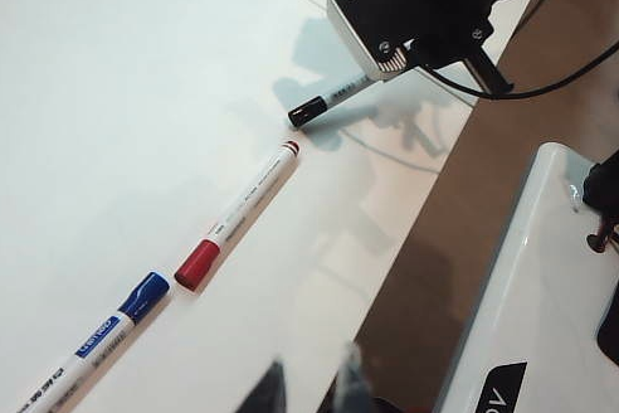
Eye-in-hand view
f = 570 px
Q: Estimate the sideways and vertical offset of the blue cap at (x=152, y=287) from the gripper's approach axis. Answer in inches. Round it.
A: 5 inches to the left / 7 inches down
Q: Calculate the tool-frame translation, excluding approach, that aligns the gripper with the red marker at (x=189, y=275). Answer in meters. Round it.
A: 0.11 meters to the left / 0.17 meters down
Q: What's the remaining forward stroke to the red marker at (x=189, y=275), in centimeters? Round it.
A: 23 centimeters
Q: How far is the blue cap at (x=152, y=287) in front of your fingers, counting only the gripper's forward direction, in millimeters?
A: 212 millimeters
